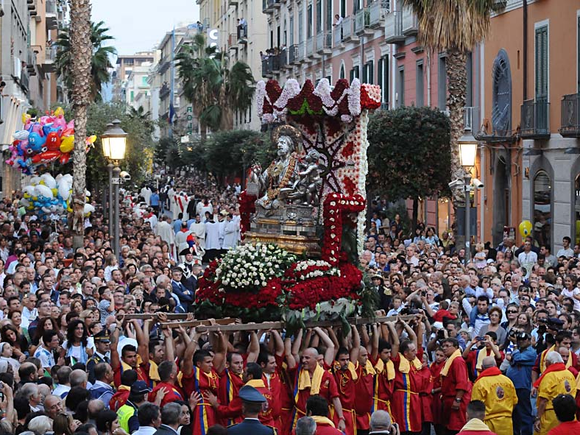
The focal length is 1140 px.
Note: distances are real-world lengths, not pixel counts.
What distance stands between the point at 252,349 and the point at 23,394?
288 cm

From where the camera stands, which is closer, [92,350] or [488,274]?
[92,350]

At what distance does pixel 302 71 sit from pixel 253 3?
15450 mm

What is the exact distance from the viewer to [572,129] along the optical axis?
25538 millimetres

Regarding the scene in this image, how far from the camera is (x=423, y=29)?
26.7 metres

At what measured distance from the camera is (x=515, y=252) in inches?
953

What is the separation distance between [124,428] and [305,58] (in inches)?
1704

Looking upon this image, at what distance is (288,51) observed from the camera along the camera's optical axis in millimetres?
55094

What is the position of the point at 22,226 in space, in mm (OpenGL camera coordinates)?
(-6309, -208, -26993)

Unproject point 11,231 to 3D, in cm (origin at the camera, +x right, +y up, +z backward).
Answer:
(-611, -31, -2512)

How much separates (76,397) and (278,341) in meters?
3.05

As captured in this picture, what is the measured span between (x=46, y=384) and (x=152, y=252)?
11532mm

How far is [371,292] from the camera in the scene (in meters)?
13.1

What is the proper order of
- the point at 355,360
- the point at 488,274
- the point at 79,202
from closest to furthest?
the point at 355,360
the point at 488,274
the point at 79,202

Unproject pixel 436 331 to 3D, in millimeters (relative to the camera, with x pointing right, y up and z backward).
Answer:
(1793, -1393, -13954)

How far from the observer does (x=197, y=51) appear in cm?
7534

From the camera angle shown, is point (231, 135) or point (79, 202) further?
point (231, 135)

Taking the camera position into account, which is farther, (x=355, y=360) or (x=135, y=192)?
(x=135, y=192)

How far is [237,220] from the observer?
28.2 meters

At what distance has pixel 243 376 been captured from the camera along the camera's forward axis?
11.2 metres

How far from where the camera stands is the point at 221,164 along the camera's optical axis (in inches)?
2397

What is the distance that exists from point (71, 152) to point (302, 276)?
1628 cm

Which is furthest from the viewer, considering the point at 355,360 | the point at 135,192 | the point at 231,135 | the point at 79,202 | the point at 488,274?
the point at 231,135
